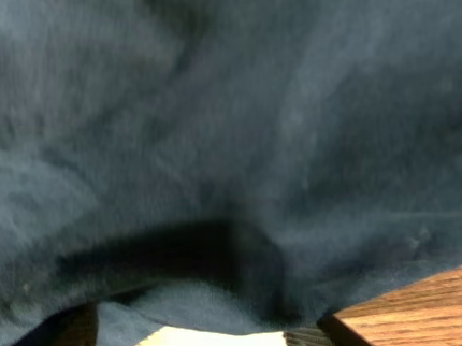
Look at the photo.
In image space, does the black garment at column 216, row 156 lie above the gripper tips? yes
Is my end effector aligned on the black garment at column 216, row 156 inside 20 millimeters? no
